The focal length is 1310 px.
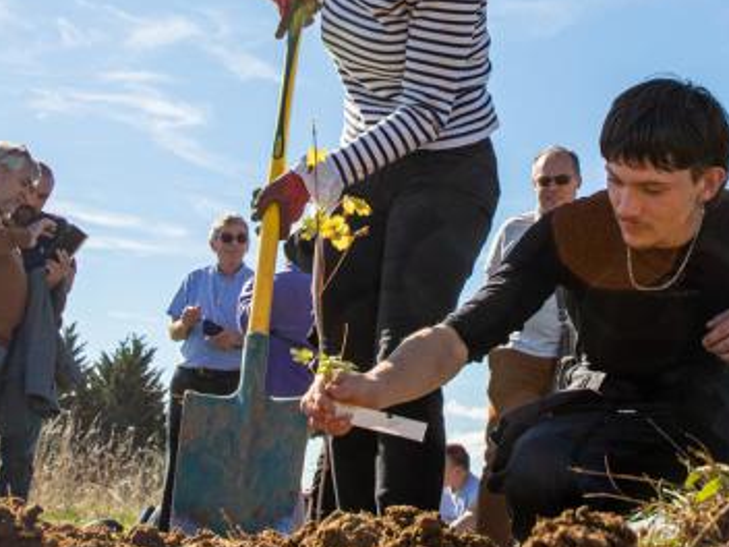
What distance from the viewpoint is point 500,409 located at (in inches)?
229

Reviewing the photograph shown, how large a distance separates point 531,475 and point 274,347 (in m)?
3.03

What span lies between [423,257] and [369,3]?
0.79 m

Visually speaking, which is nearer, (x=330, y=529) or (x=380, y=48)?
(x=330, y=529)

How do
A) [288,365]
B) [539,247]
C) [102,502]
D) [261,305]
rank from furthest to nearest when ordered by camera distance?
1. [102,502]
2. [288,365]
3. [261,305]
4. [539,247]

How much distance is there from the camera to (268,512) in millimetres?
3748

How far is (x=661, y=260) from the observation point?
3.16 metres

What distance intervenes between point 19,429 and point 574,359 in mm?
3204

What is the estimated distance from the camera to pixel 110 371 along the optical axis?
31751 millimetres

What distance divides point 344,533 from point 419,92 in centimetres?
147

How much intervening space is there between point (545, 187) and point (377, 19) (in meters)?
2.48

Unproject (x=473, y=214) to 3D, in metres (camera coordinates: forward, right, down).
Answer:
(3.64, 0.30, -0.16)

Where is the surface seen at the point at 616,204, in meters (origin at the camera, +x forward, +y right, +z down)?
(3.03, 0.57, -0.16)

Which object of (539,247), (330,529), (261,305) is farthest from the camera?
(261,305)

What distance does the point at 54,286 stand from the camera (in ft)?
20.8

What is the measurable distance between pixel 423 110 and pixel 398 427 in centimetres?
90

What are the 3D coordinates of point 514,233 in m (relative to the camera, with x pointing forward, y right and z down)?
(5.87, 0.67, -0.18)

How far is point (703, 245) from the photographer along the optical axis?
3135 mm

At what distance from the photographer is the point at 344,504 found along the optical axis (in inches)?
147

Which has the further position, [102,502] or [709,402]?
[102,502]

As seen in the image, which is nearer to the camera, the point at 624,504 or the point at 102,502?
the point at 624,504

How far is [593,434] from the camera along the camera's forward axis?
10.0ft

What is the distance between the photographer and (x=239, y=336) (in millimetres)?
6765
